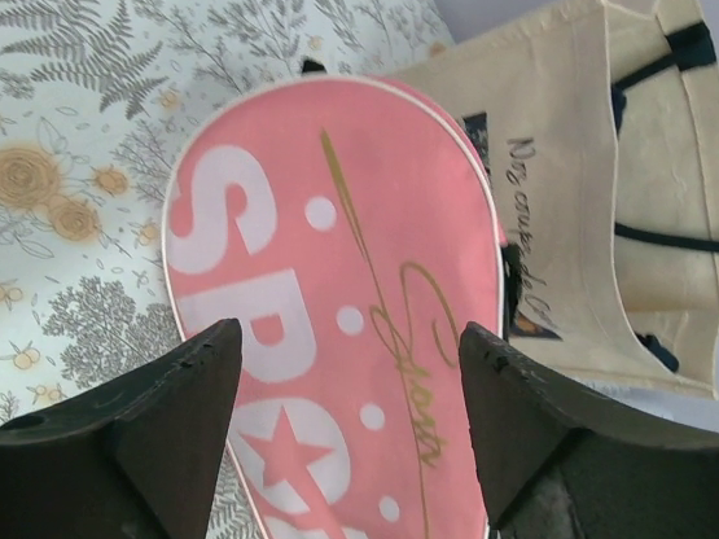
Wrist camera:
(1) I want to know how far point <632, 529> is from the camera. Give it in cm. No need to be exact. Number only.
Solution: 6
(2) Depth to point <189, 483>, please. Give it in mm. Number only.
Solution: 105
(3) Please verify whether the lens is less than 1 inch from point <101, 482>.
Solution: No.
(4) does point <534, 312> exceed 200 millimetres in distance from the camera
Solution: Yes.
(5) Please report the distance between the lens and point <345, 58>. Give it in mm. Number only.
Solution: 506
